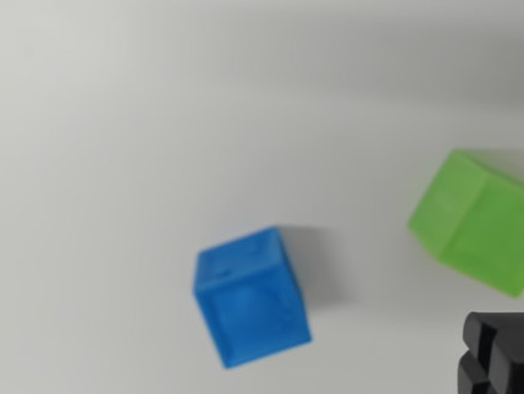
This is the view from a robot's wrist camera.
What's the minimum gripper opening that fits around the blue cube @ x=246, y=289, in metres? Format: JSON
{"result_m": 0.056}
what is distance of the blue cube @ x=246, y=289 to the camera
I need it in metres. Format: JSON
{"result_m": 0.346}
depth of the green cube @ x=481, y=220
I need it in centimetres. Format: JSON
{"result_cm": 33.4}
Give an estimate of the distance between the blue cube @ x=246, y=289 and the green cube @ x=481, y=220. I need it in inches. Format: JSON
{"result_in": 5.2}
